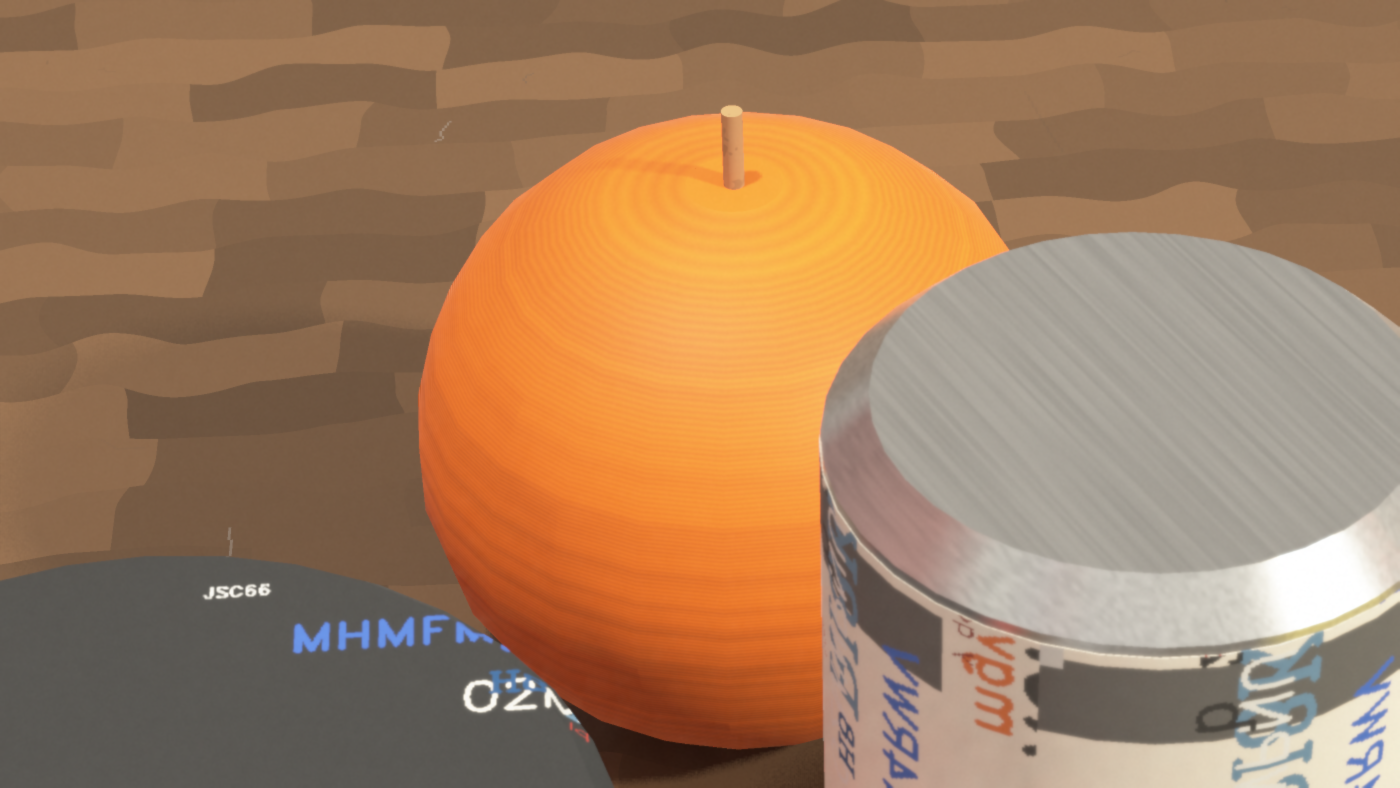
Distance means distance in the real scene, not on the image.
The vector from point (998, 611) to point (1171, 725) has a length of 16 millimetres.
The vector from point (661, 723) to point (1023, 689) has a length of 154 millimetres.
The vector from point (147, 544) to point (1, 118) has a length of 112 millimetres.
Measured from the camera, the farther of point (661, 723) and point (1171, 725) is point (661, 723).
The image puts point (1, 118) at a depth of 577 millimetres.
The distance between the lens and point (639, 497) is 412 millimetres.
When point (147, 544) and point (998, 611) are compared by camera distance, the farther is point (147, 544).
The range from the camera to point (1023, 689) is 283 millimetres.
